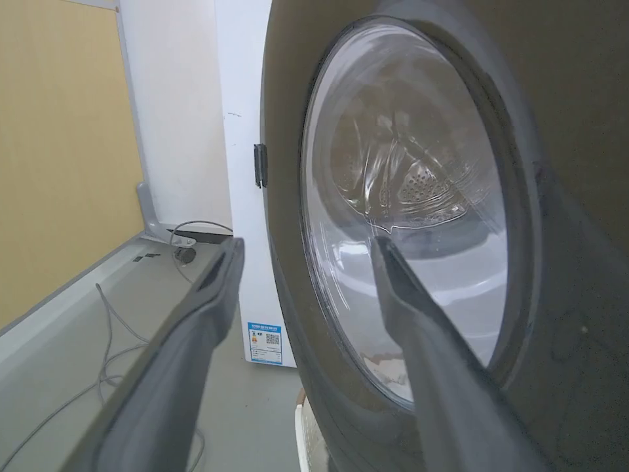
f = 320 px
Prompt: Which object has the greater depth, the point at <207, 439> or the point at <208, 195>?
Response: the point at <208, 195>

Prompt: Relative to the camera, is the point at <75, 177> nearer than the point at <25, 183>?
Response: no

Prompt: What's the camera's distance to the point at <44, 426>? (in centimetres) Round it.
Response: around 59 cm

Prompt: Less than 49 cm between the lens and the point at <62, 236>?
Response: no

